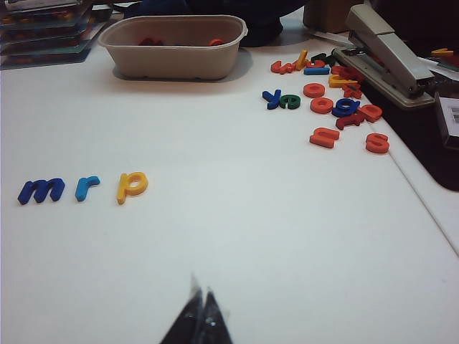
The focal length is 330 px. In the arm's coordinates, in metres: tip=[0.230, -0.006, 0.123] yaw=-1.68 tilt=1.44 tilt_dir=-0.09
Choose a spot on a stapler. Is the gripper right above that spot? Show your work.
Stapler: pixel (389, 66)
Spot straight below the gripper: below the image
Gap right in the image ~ 0.168 m
Gap up in the image ~ 0.302 m
Image right, in the arm's axes = (cos(yaw), sin(yaw)) = (cos(-1.68), sin(-1.68)) = (-0.109, -0.994)
Image up, in the arm's axes = (-sin(yaw), cos(yaw)) = (0.994, -0.109)
Move = gap right * image right + gap up * image up = 0.168 * (-0.109, -0.994) + 0.302 * (0.994, -0.109) = (0.282, -0.200) m
Target = tip + move = (0.230, -0.006) + (0.282, -0.200) = (0.512, -0.206) m
Length of the move = sqrt(0.282**2 + (-0.200)**2) = 0.346 m
Lined up (within 0.02 m)? 0.346 >= 0.02, so no
